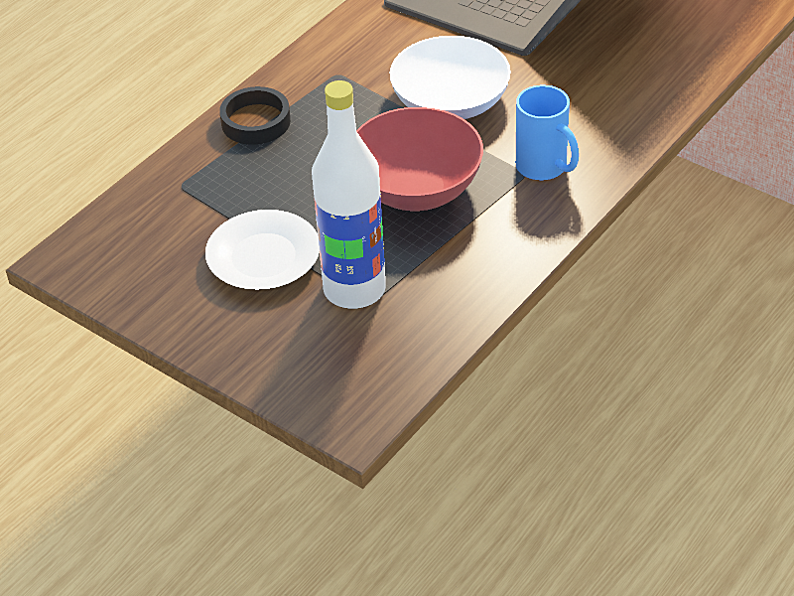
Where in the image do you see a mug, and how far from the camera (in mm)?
(544, 133), 2067 mm

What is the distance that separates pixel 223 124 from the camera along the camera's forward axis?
2197 millimetres

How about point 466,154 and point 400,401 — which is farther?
point 466,154

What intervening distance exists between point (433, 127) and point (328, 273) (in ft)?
0.985

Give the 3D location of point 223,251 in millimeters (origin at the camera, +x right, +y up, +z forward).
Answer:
(-213, 57, 2037)

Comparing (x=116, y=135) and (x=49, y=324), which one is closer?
(x=49, y=324)

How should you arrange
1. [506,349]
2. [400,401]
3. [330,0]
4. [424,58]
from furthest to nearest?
[330,0] > [506,349] > [424,58] > [400,401]

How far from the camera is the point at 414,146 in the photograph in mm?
2149

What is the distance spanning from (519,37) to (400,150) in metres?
0.296

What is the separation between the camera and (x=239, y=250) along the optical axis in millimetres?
2045

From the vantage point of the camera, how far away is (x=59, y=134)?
3.219 metres

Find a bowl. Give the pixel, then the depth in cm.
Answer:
[422,156], 214.8 cm

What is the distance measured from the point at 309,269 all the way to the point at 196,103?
1.325m

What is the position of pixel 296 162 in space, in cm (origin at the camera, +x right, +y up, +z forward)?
(-13.2, 17.7, 216.4)

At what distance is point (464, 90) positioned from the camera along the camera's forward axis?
224.9 centimetres

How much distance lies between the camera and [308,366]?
1.914 metres

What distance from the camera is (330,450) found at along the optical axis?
5.986ft

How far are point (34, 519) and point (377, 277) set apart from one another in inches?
35.13

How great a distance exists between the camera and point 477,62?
89.11 inches
